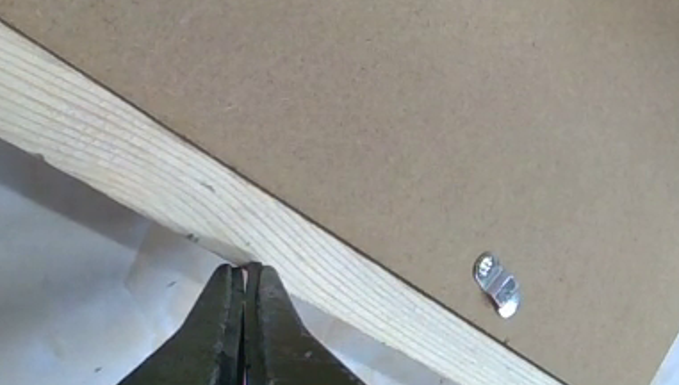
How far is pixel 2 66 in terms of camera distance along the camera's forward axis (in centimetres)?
11.4

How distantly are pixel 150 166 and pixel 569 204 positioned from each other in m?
0.12

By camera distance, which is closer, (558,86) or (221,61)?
(221,61)

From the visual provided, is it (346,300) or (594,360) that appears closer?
(346,300)

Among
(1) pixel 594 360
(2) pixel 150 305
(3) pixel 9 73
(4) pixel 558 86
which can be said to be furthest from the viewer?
(1) pixel 594 360

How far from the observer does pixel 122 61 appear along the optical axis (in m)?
0.13

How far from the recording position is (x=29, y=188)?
0.442 feet

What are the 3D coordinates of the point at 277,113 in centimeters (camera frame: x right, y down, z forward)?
(-1.2, -1.5, 14.8)

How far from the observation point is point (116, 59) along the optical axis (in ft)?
0.41

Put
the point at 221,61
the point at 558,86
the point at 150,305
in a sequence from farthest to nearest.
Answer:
the point at 558,86, the point at 150,305, the point at 221,61

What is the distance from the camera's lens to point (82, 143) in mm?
125

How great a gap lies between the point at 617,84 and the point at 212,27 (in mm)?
123

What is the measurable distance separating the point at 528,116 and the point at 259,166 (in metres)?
0.08

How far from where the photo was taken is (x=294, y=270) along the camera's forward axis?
0.16m

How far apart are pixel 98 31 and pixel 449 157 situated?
0.292 ft

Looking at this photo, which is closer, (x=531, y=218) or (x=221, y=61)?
(x=221, y=61)

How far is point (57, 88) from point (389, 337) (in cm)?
10.1

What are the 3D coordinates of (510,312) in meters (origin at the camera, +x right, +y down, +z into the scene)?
(0.044, 0.032, 0.212)

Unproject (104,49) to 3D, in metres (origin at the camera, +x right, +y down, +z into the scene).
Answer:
(-0.039, -0.024, 0.123)

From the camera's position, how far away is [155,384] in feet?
0.28

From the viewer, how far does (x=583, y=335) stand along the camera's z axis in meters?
0.24

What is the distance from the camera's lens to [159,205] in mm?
138
